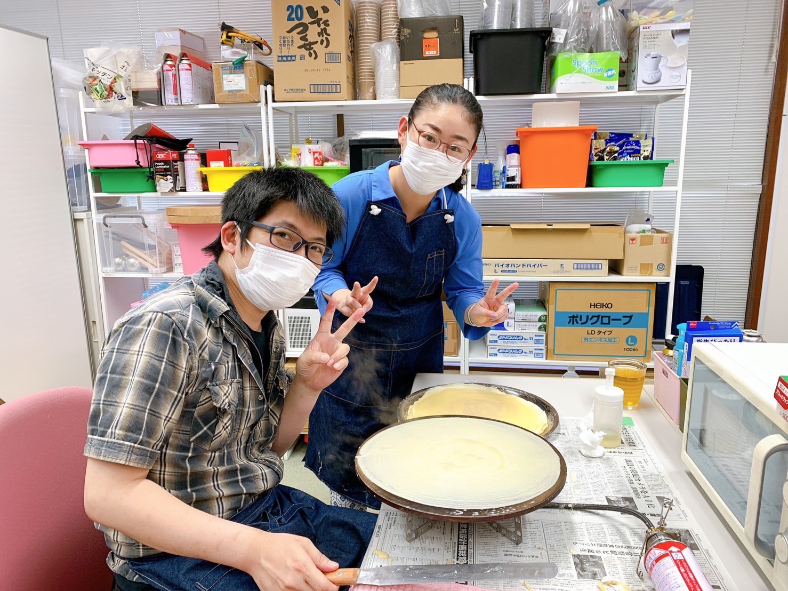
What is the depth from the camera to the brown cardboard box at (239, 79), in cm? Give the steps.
Edges: (213, 82), (273, 82)
Actual size parallel to the image plane ≈ 31.6 cm
Size in pixels = 273 - 213 = 60 px
Focal length ≈ 530 px
Depth = focal length · actual size / size in pixels = 530 · 31.6 / 60 = 279.1 cm
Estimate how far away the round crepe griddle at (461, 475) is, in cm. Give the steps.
Edges: (355, 467), (566, 467)
Actual size parallel to the image plane ≈ 34.7 cm
Size in pixels = 566 - 355 = 211 px
Depth = focal length · actual size / size in pixels = 530 · 34.7 / 211 = 87.2 cm
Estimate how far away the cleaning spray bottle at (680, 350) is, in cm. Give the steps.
Edges: (682, 323), (678, 376)
Actual size parallel to the image plane ≈ 13.7 cm
Size in pixels = √((682 - 678)² + (376 - 323)²) = 53 px
Depth = focal length · actual size / size in pixels = 530 · 13.7 / 53 = 137.0 cm
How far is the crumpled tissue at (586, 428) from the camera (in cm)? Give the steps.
Edges: (592, 405), (592, 457)
Actual size parallel to the image plane ≈ 11.8 cm
Size in pixels = 457 - 405 = 52 px
Depth = focal length · actual size / size in pixels = 530 · 11.8 / 52 = 120.3 cm
